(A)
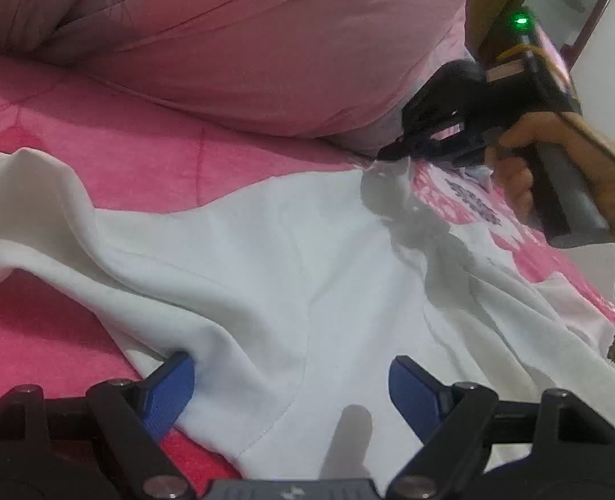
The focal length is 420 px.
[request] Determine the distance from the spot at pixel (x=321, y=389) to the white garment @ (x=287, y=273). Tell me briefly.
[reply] Roughly 0.068 m in a straight line.
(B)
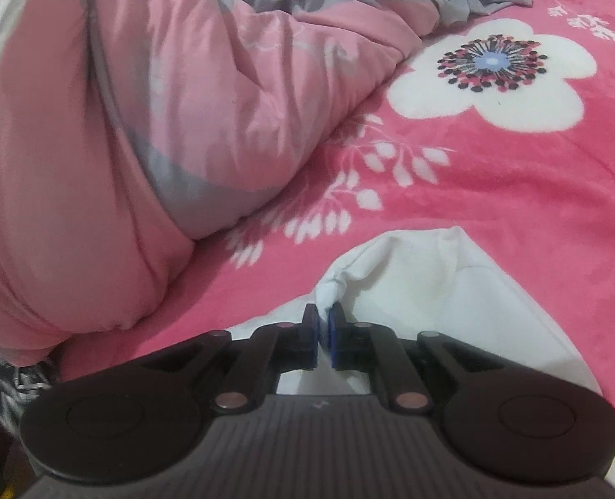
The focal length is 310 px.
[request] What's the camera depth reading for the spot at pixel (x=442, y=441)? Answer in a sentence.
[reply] That's 0.044 m.
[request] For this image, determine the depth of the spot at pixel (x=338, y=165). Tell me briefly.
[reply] Approximately 0.261 m.
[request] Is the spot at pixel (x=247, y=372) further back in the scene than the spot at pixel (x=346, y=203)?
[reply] no
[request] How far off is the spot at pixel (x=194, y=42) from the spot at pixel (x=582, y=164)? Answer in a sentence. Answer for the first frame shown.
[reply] It's about 0.300 m.
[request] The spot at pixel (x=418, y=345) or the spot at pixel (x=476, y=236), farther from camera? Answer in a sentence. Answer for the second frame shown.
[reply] The spot at pixel (x=476, y=236) lies farther out.
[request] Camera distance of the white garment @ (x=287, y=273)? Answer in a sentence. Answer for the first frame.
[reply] It's roughly 0.210 m from the lens.
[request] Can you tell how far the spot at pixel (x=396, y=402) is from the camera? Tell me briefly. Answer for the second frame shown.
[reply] 0.056 m from the camera.
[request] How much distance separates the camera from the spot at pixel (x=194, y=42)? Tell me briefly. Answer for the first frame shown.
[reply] Depth: 0.291 m.
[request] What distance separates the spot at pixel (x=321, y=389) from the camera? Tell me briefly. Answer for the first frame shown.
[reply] Somewhere near 0.160 m.
